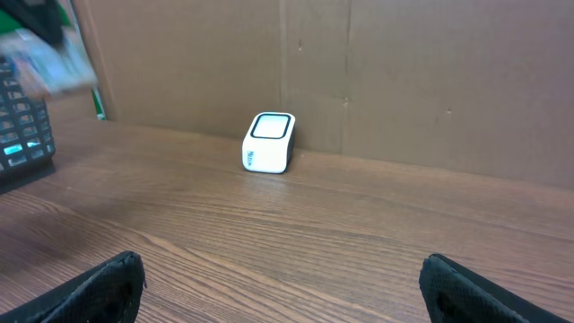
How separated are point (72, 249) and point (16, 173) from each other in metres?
0.283

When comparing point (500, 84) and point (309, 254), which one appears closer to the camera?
point (309, 254)

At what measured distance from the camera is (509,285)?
31.8 cm

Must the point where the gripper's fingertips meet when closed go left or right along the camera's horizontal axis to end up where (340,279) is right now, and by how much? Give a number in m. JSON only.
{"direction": "right", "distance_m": 0.064}

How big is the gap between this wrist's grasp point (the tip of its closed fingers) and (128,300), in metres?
0.048

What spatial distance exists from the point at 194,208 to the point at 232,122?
334 mm

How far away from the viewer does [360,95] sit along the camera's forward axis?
59.1 centimetres

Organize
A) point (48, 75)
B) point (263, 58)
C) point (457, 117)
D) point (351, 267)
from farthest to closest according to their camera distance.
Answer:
1. point (263, 58)
2. point (457, 117)
3. point (351, 267)
4. point (48, 75)

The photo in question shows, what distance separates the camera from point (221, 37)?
2.208 feet

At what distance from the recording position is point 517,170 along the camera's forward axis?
0.524 meters

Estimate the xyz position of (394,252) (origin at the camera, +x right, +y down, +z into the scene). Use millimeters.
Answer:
(140, 118, 369)

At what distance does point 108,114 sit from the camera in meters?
0.956

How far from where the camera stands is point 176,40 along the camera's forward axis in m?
0.729

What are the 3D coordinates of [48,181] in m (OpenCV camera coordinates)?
(-0.464, 0.042, 0.568)

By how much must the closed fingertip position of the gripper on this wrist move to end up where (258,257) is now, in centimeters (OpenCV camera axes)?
(-3.2, 8.8, 27.3)

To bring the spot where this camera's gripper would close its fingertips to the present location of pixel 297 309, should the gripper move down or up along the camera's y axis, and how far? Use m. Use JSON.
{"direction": "down", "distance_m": 0.118}

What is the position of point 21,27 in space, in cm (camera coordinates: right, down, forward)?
(-24.1, -12.1, 26.4)

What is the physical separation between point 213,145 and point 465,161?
548 mm

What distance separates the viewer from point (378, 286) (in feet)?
1.054

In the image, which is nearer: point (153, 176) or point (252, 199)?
point (252, 199)

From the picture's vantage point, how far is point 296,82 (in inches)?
25.07

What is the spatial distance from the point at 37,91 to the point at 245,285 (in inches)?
11.23

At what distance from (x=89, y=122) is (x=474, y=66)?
3.477 ft

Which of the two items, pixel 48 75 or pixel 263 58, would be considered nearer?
pixel 48 75

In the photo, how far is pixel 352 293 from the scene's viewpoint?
31.3cm

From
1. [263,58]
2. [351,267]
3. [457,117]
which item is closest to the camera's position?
[351,267]

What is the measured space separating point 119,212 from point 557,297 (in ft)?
1.891
